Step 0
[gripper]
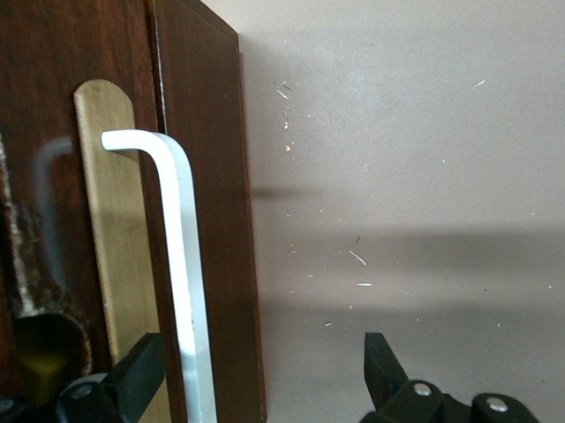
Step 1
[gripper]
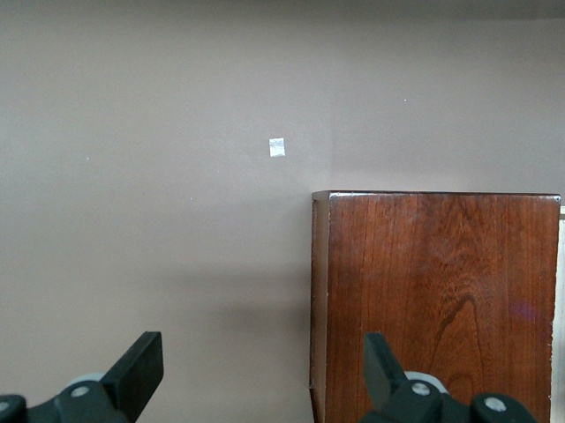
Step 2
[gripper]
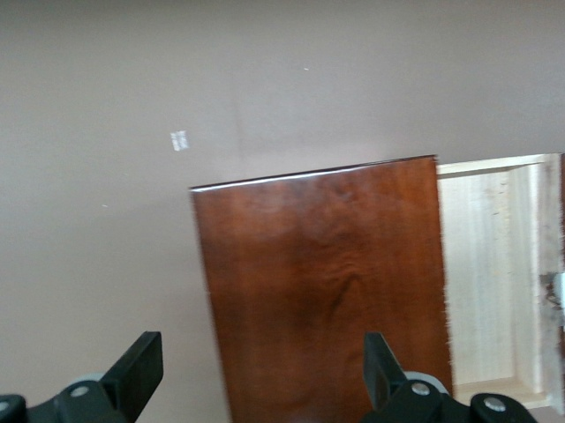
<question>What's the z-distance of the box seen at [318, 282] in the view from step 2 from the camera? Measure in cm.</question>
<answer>Maybe 36.4 cm.</answer>
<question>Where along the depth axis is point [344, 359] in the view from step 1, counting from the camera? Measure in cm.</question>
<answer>Roughly 37.4 cm.</answer>
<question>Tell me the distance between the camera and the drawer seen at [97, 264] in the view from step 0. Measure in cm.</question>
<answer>Roughly 13.4 cm from the viewpoint.</answer>
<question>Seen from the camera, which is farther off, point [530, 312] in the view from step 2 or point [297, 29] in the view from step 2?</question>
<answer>Point [297, 29] in the view from step 2 sits farther back.</answer>
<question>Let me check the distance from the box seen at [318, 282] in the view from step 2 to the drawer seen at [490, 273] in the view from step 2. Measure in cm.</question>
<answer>That's roughly 25.9 cm.</answer>
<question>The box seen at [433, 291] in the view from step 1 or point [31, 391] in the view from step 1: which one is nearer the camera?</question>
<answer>I'd say the box seen at [433, 291] in the view from step 1.</answer>
